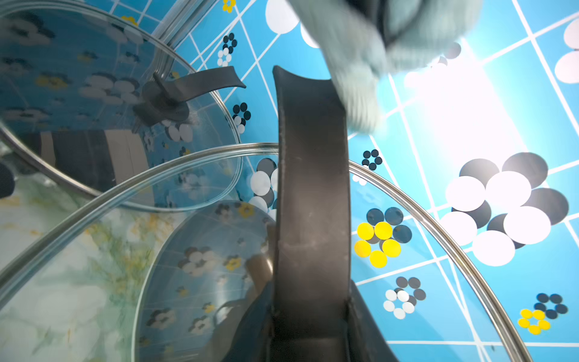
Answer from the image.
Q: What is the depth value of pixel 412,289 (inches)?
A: 15.3 in
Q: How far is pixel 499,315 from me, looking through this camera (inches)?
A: 5.5 in
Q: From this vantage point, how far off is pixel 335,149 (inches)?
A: 3.4 in
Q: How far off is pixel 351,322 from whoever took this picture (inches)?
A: 2.8 in
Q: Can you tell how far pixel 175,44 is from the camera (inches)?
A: 20.7 in
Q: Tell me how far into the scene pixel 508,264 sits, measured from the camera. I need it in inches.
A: 13.2 in
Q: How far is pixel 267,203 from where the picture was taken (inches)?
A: 19.2 in
